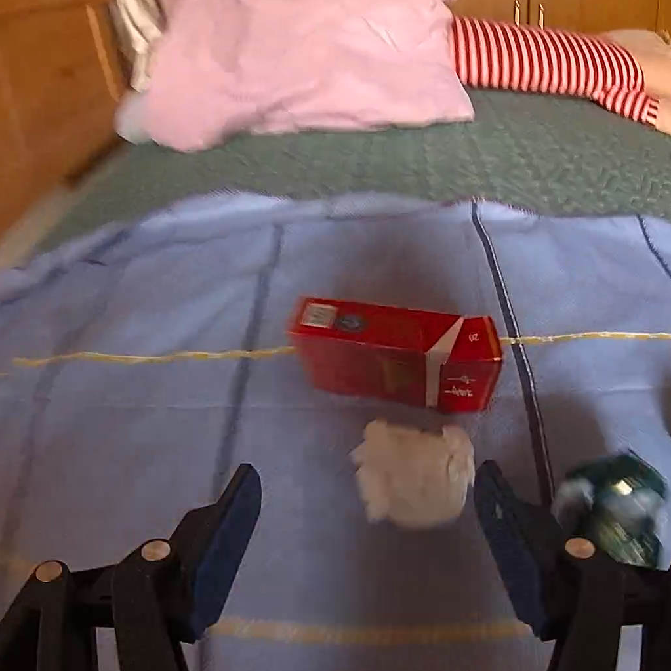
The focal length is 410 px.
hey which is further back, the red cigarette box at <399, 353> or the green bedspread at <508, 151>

the green bedspread

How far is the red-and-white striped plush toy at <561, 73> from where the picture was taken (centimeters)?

53.3 cm

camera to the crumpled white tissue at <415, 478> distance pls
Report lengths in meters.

0.186 m

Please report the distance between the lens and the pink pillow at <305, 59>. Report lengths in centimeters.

44.5 cm

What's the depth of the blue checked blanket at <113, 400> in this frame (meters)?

0.227 m

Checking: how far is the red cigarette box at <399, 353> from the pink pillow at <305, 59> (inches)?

20.5 in

